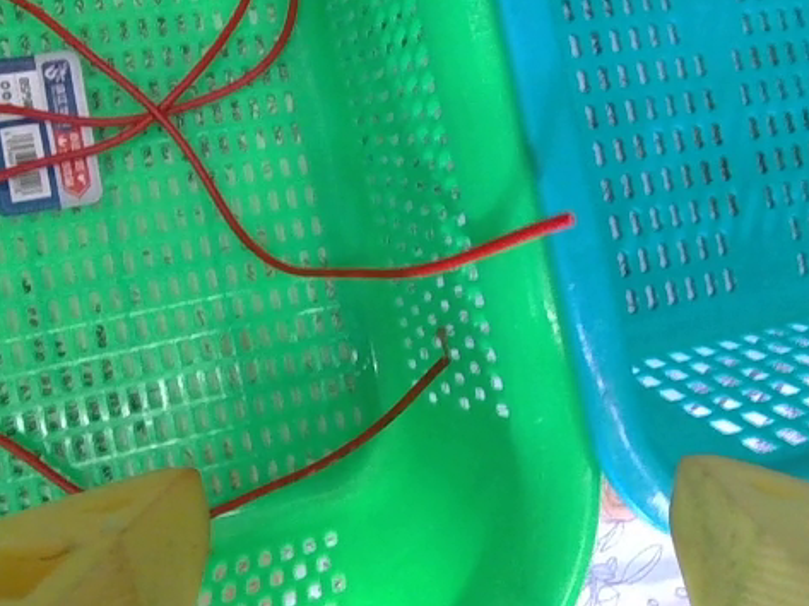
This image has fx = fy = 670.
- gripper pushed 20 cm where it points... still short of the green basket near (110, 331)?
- no
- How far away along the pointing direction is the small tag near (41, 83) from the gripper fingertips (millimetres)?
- 162 mm
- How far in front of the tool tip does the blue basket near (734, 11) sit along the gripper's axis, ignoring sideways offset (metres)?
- 0.235 m
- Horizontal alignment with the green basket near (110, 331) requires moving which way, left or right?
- left
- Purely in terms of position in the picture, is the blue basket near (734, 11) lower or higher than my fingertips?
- higher
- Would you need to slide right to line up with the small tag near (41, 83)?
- no
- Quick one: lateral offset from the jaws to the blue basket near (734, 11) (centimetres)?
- 13.1 cm right
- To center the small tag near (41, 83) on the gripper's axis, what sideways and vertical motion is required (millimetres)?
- 136 mm left / 24 mm up
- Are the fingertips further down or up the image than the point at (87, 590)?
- up
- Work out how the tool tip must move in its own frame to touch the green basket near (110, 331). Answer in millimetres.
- 111 mm left / 53 mm down / 124 mm forward
